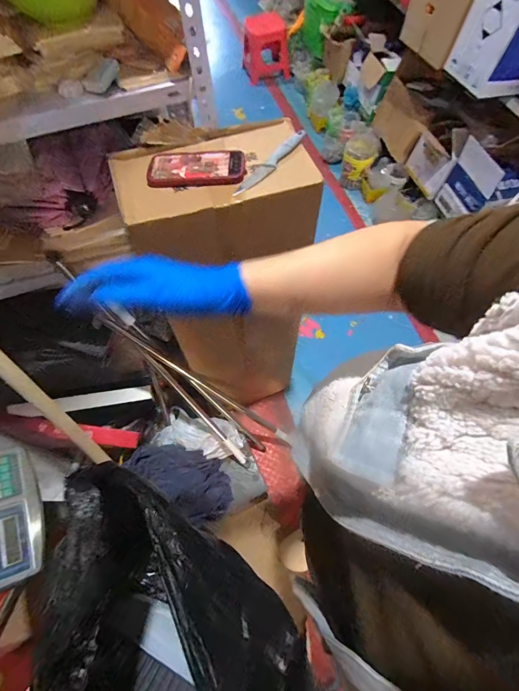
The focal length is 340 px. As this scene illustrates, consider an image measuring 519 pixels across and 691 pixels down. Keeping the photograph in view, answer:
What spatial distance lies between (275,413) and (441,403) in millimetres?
1154

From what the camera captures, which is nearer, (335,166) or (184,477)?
(184,477)

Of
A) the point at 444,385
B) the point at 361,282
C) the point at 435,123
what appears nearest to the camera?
the point at 444,385

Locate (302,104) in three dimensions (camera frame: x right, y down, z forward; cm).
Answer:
(28.7, -159.5, 221.5)

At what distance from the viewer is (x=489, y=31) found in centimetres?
102.9

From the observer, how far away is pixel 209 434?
1084 millimetres

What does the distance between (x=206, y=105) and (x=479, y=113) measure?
149.2cm

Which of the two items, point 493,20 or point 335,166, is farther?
point 335,166

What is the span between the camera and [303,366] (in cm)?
132.4

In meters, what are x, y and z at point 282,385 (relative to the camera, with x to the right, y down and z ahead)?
(0.090, 0.158, 1.316)

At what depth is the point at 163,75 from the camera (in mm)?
546

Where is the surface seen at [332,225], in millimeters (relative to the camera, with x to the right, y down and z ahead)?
(383, -625, 1748)

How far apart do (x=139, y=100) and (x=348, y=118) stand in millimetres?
1676

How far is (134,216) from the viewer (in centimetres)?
53.6

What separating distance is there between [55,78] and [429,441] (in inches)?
28.69

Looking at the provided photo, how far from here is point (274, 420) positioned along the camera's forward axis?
1.295m

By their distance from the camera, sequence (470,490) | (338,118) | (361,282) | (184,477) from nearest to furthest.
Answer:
(470,490) < (361,282) < (184,477) < (338,118)

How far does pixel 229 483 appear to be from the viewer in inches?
44.18

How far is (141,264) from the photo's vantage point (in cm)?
32.2

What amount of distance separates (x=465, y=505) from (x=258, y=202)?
52.3cm

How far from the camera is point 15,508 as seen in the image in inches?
24.98

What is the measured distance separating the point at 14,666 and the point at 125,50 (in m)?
1.401

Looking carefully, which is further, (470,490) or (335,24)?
(335,24)
